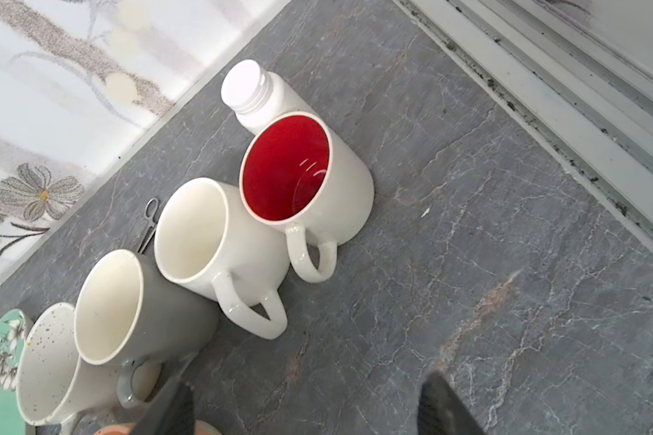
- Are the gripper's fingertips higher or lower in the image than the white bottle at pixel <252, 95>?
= lower
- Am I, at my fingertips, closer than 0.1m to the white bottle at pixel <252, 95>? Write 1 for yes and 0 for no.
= 0
